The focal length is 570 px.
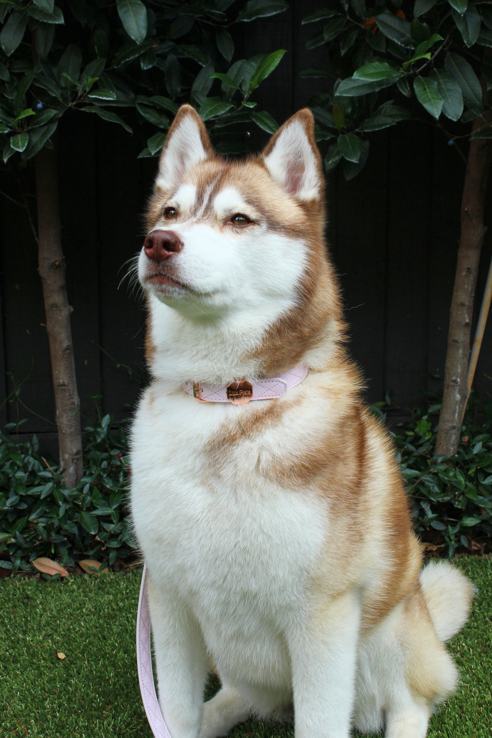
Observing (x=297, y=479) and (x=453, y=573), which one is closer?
(x=297, y=479)

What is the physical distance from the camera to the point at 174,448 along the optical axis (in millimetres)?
1584

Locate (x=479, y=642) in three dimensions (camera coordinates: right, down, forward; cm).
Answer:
(97, 114, 239)

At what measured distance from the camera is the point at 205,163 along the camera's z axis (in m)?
1.93

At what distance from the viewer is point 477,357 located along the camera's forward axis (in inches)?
138

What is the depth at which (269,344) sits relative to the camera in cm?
162

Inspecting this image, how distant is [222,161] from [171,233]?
0.60 meters

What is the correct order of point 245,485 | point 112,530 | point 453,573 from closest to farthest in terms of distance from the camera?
point 245,485 → point 453,573 → point 112,530

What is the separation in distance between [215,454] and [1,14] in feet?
6.98

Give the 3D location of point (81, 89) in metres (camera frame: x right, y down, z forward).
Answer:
(-0.73, -1.24, 2.55)

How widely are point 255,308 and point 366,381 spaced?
243 centimetres

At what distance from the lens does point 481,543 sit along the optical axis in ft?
10.7

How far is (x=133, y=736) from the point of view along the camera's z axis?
6.28 feet

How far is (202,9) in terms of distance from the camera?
9.39ft

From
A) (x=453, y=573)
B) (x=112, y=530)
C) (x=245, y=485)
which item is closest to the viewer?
(x=245, y=485)

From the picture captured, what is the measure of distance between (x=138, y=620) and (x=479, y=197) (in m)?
2.66

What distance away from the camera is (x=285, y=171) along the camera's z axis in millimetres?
1847

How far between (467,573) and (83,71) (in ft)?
10.2

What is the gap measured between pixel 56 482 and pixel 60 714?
1.36 meters

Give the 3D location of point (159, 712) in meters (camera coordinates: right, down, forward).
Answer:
(-0.26, 1.02, 1.70)

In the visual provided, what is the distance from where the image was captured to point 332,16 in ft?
9.50

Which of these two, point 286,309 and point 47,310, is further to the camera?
point 47,310

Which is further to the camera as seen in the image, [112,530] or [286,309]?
[112,530]
